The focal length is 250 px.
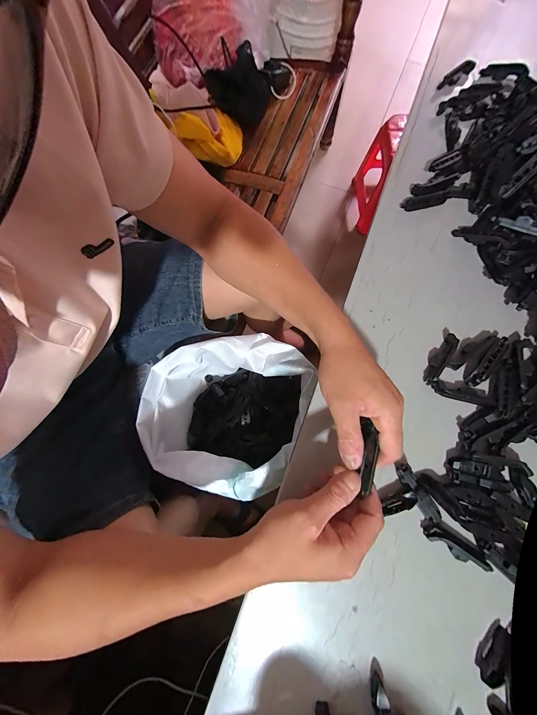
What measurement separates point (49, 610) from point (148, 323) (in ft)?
1.217

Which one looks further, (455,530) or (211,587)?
(455,530)

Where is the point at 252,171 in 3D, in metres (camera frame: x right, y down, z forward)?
(-0.045, -0.537, 0.733)

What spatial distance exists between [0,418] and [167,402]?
0.843ft

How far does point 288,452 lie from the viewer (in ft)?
1.338

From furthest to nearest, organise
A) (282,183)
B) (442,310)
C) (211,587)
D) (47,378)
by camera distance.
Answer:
(282,183)
(442,310)
(47,378)
(211,587)

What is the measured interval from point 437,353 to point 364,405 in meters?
0.176

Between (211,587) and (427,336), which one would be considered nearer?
(211,587)

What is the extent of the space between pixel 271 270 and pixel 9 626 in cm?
41.6

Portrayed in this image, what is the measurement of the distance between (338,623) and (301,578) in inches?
5.09

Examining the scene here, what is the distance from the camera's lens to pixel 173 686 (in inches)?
16.34

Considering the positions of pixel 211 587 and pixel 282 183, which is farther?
pixel 282 183

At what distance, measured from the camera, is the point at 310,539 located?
0.213 meters

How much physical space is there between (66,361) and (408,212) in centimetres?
49.8

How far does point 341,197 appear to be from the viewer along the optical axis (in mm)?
1083

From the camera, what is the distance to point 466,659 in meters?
0.268

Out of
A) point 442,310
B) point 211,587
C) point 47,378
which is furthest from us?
point 442,310

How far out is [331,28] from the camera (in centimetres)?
83.5

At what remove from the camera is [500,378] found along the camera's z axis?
0.321 metres

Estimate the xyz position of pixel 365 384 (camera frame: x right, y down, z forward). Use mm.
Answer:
(90, 25, 236)

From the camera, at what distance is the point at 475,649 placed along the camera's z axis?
10.67 inches

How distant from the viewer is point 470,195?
0.383 meters

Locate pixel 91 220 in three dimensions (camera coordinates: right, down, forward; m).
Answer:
(-0.149, -0.115, 0.214)
